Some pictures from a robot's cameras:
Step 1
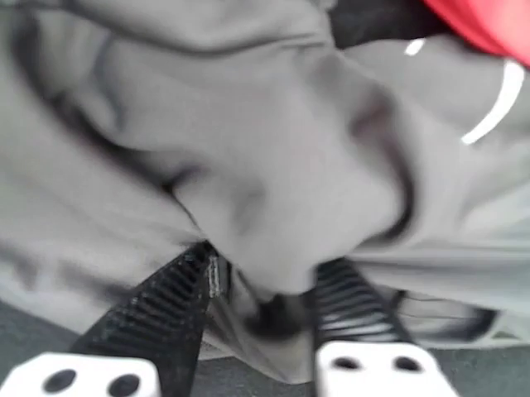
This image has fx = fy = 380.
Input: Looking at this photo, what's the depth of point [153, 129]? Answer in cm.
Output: 11.7 centimetres
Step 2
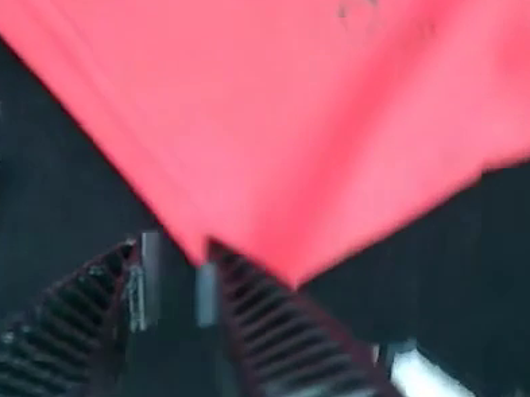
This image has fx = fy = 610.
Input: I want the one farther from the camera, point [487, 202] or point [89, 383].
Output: point [487, 202]
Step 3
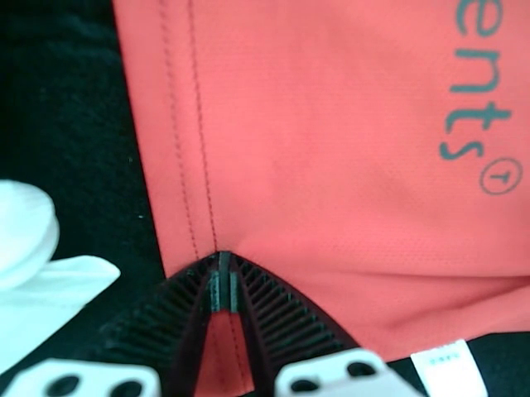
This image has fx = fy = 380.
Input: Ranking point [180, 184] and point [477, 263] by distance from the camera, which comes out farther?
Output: point [477, 263]
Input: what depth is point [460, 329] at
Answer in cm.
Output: 15.3 centimetres
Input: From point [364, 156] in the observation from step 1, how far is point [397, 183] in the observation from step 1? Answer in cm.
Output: 1.3 centimetres
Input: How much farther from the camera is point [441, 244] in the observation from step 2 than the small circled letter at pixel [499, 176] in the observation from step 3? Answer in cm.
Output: 8.6 centimetres
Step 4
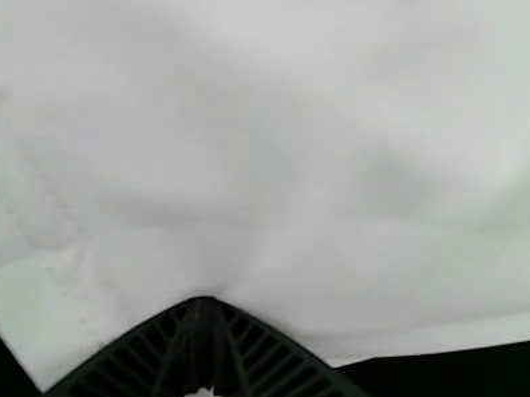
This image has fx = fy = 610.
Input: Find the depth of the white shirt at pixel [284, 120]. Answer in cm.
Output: 12.7 centimetres
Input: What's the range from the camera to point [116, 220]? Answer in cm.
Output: 13.7 centimetres
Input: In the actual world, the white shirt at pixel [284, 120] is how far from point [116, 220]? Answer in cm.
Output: 4.5 centimetres
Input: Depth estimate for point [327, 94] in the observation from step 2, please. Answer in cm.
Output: 19.1 centimetres
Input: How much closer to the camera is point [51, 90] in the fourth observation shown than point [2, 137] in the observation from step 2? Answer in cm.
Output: 7.7 centimetres
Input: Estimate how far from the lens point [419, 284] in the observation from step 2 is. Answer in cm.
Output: 22.9 centimetres
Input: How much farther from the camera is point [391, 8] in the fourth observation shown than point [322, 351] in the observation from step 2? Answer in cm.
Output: 2.4 centimetres
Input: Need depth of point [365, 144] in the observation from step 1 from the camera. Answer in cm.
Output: 11.0 centimetres
